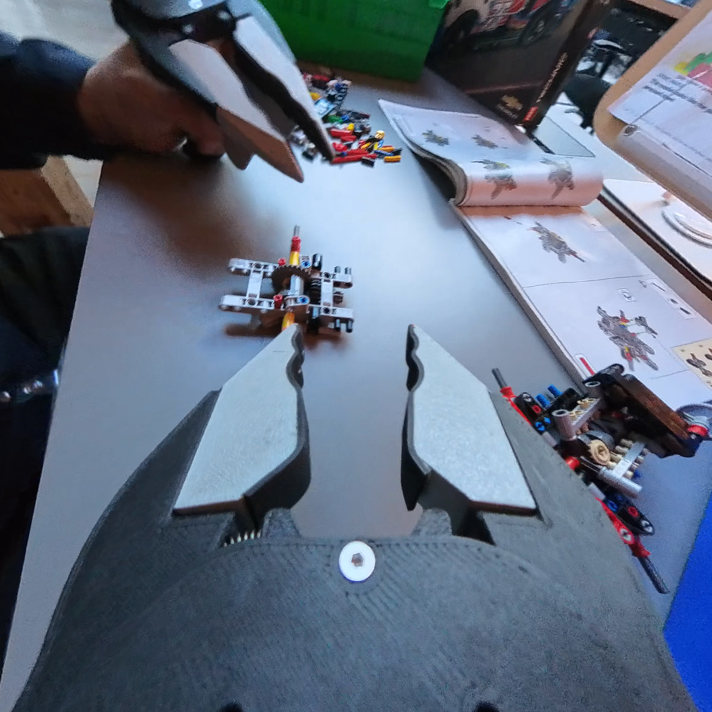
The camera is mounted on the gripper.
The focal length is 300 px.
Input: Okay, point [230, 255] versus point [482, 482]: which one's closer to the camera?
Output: Point [482, 482]
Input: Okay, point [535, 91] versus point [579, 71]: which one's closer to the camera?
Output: Point [535, 91]
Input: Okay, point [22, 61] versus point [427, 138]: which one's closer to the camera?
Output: Point [22, 61]
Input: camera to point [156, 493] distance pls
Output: Roughly 6.4 cm
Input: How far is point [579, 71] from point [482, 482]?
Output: Roughly 354.1 cm
